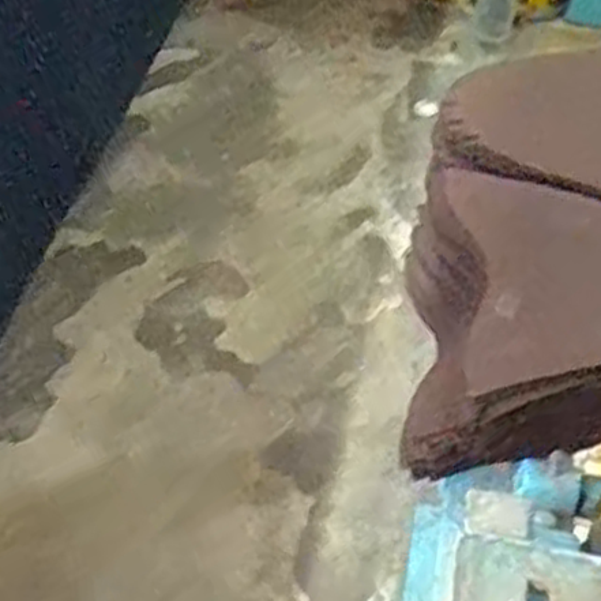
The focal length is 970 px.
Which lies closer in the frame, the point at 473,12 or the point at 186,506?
the point at 186,506

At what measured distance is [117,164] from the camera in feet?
6.299

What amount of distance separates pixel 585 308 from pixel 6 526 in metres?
1.008

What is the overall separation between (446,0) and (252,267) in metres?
0.756

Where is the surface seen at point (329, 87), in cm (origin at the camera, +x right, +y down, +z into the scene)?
(5.9, -44.4, 202.3)

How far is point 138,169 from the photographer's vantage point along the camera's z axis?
1881mm

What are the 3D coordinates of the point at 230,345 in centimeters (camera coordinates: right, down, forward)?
(-12.0, 7.7, 167.3)

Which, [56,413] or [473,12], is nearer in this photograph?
[56,413]

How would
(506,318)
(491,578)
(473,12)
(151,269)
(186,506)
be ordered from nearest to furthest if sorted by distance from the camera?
(491,578) → (506,318) → (186,506) → (151,269) → (473,12)

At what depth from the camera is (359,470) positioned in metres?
1.531

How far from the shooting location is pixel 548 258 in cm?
87.8

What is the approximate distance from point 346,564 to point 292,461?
18.8cm

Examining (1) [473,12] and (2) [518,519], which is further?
(1) [473,12]

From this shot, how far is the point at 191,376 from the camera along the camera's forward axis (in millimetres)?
1643

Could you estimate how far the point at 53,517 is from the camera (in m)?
1.511

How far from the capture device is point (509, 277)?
0.871 metres

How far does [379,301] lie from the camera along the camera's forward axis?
1739 mm

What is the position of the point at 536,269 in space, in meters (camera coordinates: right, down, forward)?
(0.208, -0.028, 0.873)

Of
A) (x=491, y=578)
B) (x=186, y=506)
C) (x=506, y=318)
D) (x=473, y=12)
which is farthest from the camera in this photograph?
(x=473, y=12)

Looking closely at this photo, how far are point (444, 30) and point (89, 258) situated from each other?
35.33 inches

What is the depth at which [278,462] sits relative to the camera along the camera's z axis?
1565 millimetres

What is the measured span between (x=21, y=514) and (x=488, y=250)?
941 mm

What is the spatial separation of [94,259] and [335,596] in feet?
2.398
